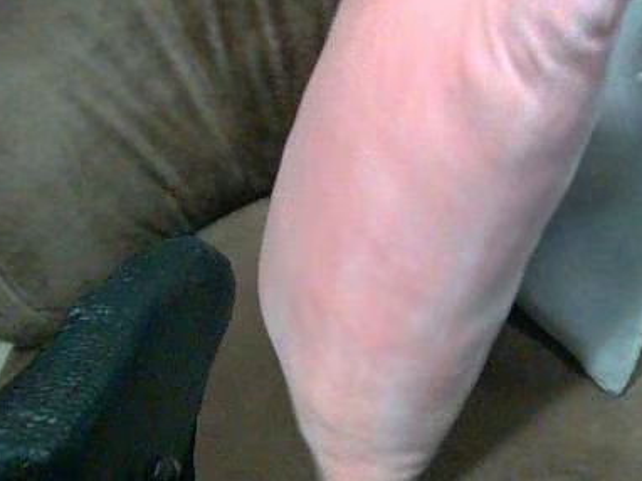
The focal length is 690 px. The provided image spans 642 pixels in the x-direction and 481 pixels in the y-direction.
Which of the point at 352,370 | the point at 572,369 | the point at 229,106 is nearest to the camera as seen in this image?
the point at 352,370

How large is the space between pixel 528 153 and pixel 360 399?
19.5 centimetres

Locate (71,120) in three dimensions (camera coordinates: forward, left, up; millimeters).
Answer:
(658, 230, 112)

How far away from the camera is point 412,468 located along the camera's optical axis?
0.465 meters

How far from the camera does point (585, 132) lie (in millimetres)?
353

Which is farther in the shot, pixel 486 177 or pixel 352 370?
pixel 352 370

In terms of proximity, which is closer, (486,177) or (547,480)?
(486,177)

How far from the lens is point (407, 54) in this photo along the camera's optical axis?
1.274ft

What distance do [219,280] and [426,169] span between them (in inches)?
11.98

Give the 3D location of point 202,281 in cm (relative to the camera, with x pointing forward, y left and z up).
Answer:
(8.7, 1.5, -0.5)

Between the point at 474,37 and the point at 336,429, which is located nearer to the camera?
the point at 474,37

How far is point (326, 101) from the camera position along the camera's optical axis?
0.455 metres

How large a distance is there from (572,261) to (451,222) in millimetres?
172

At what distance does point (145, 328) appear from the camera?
7.2 cm

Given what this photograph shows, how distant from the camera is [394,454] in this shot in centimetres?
45.6

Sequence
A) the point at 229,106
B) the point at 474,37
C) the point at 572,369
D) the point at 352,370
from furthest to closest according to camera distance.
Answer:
the point at 229,106
the point at 572,369
the point at 352,370
the point at 474,37

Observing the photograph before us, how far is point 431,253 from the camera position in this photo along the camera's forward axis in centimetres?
39.8

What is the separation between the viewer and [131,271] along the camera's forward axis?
0.296ft

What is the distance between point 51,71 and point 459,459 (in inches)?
19.46

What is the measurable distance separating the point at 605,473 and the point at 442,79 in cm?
32.5

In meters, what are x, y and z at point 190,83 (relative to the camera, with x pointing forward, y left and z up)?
(0.719, 0.133, 0.162)

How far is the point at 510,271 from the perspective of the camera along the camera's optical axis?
399 mm

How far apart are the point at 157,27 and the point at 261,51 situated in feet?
0.344
